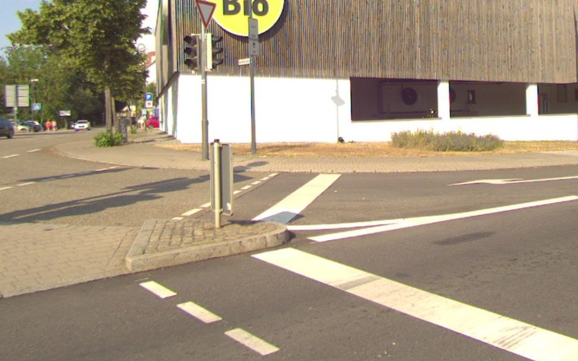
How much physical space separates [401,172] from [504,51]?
14321mm

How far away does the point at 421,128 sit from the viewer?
24.3m

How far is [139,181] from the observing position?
1191cm

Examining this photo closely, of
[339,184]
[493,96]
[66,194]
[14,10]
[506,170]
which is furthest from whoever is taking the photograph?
[493,96]

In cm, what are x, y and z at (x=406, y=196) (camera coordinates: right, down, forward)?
(199, 26, 976)

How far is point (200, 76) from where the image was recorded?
21936 mm

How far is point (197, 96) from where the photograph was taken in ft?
71.5

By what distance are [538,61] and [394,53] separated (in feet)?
23.5

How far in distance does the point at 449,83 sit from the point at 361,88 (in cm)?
644

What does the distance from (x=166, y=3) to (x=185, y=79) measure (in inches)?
122

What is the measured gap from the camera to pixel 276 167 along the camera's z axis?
14.0 m

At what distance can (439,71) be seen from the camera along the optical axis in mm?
24113

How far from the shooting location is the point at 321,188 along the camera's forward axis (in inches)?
425

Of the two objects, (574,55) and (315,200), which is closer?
(315,200)

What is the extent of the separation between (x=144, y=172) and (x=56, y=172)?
207 centimetres

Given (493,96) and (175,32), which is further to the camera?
(493,96)

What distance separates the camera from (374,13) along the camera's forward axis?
23.1 meters

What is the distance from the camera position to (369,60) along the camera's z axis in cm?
2328

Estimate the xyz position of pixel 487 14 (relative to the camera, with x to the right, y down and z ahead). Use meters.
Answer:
(8.68, -6.94, 24.36)

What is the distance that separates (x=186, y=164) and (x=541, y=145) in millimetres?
13282

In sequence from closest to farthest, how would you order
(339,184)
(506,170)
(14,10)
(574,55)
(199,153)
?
1. (339,184)
2. (506,170)
3. (199,153)
4. (14,10)
5. (574,55)

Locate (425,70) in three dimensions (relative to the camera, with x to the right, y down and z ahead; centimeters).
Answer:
(577, -447, 2396)

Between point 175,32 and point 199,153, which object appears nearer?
point 199,153
